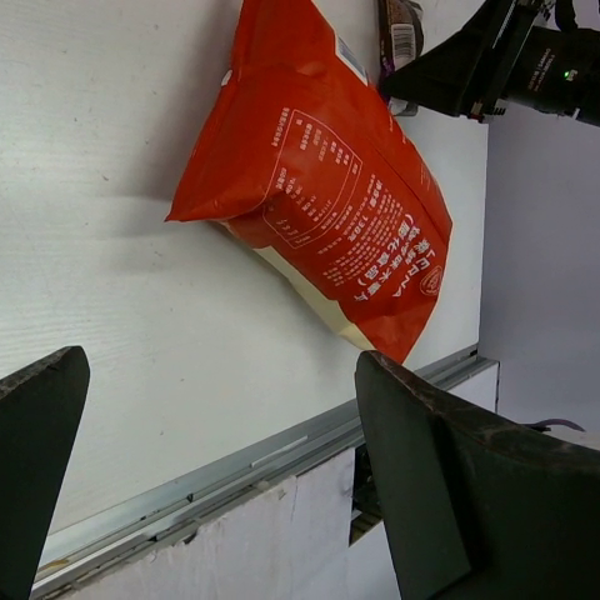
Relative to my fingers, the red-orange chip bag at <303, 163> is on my right.
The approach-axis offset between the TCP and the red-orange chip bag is 15 cm.
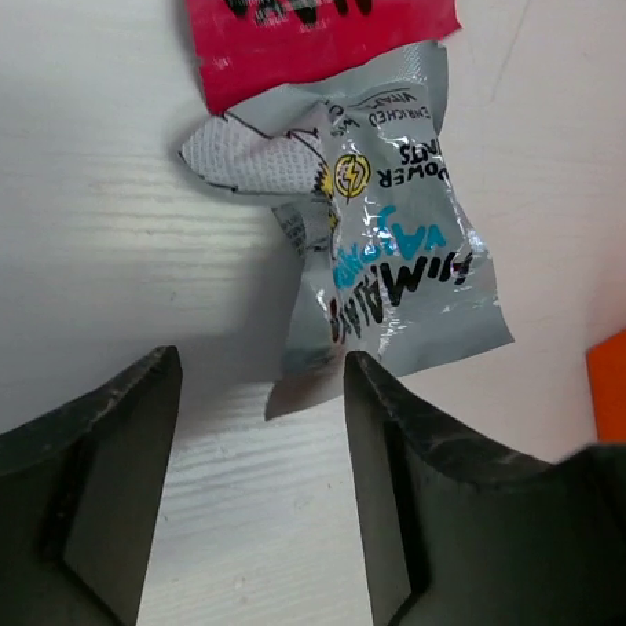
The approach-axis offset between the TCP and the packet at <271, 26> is 6 cm.
